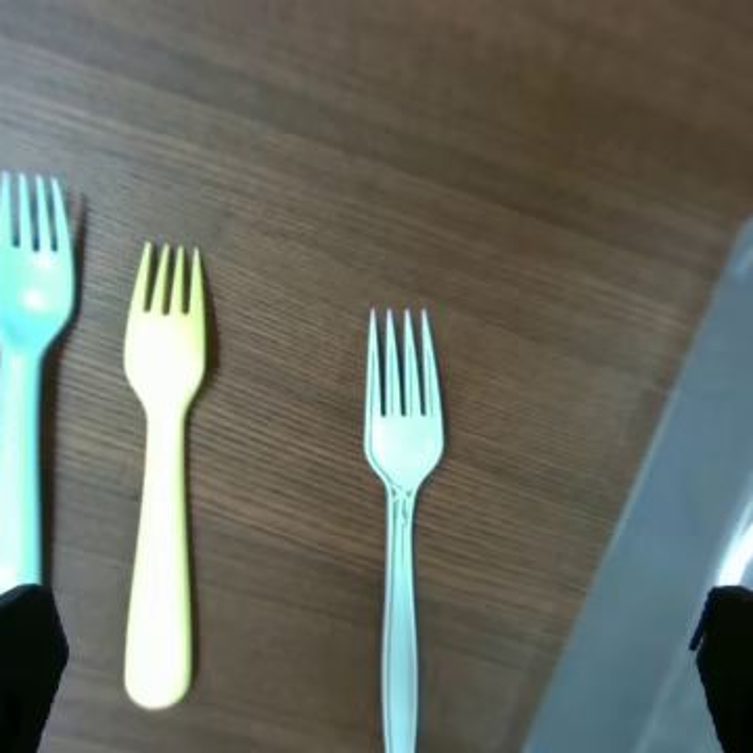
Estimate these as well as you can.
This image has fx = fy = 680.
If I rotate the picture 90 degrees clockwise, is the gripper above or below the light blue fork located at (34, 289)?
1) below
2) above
1
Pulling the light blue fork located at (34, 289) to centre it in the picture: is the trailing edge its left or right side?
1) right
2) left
2
